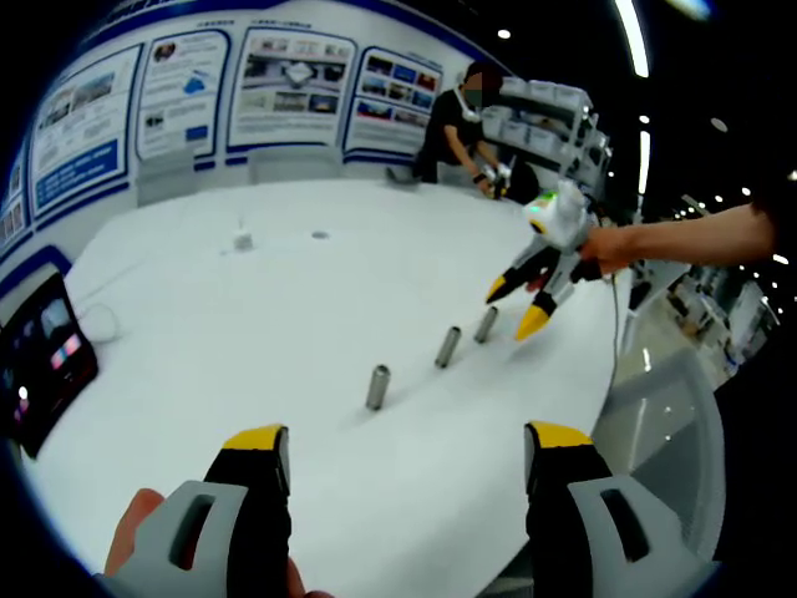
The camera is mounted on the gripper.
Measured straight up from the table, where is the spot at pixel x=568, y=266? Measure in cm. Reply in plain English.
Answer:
Relative to the table, the height of the spot at pixel x=568, y=266 is 14.4cm.
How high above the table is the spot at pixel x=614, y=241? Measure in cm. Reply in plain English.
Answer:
Measured up from the table, the spot at pixel x=614, y=241 is at 19.9cm.
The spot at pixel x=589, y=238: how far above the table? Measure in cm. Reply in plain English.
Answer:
Relative to the table, the height of the spot at pixel x=589, y=238 is 18.7cm.
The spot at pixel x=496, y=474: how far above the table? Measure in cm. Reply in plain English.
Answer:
Relative to the table, the height of the spot at pixel x=496, y=474 is 0.0cm.
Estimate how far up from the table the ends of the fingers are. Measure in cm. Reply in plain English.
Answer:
The tool tip's height over the table is 11.4cm.
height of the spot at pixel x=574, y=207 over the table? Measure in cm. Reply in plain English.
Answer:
The spot at pixel x=574, y=207 is 21.5cm above the table.
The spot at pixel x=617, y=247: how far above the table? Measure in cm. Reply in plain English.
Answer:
The spot at pixel x=617, y=247 is 19.4cm above the table.
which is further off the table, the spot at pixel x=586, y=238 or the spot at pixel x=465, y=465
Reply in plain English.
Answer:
The one that's higher is the spot at pixel x=586, y=238.
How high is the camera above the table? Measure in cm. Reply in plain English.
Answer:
The camera is 22.7cm above the table.
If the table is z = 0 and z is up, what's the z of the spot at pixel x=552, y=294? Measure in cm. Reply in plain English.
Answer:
Measured up from the table, the spot at pixel x=552, y=294 is at 10.7cm.
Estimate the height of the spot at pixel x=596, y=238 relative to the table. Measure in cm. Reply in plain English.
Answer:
The spot at pixel x=596, y=238 is 19.0cm above the table.
